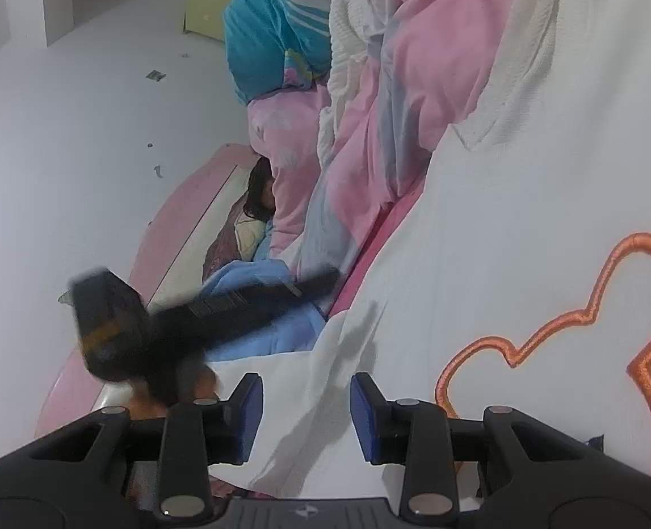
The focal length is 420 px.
Operator: From where the camera stands, is the spot at (x=345, y=3) or the spot at (x=168, y=447) closer?
Robot: the spot at (x=168, y=447)
Operator: How far is the spot at (x=448, y=441) from me, looking through this camera?
Robot: about 7.7 centimeters
Operator: Which is farther from the spot the photo was taken from, the spot at (x=435, y=412) or the spot at (x=609, y=109)?
Robot: the spot at (x=609, y=109)
Operator: What's the distance from my viewpoint to the spot at (x=324, y=238)?
Robot: about 55.6 centimeters
Operator: Camera-to-spot at (x=242, y=22) range?
Robot: about 70.0 centimeters
Operator: Could you tell me how far apart the spot at (x=448, y=441) and the spot at (x=168, y=447) really are?
Robot: about 5.4 centimeters
